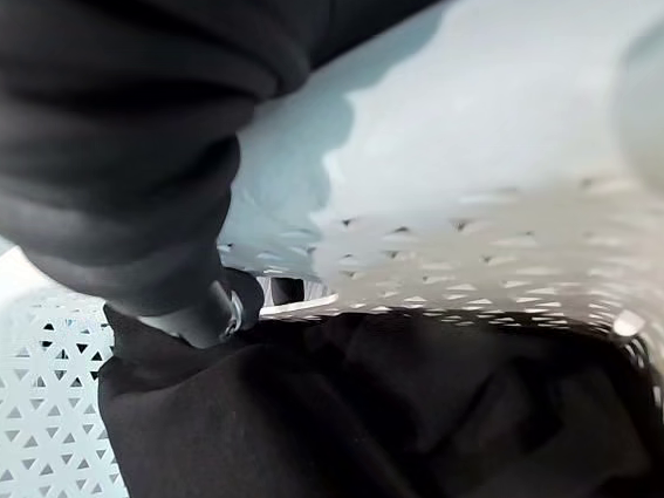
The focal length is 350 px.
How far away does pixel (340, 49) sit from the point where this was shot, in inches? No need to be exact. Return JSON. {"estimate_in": 2}
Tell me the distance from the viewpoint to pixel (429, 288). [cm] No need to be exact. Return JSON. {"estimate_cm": 12}
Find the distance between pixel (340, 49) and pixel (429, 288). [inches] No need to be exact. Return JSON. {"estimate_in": 3}
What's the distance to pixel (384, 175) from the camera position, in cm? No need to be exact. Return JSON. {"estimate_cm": 7}
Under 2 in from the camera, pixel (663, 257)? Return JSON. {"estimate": false}
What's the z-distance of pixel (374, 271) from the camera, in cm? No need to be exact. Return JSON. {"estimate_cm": 11}
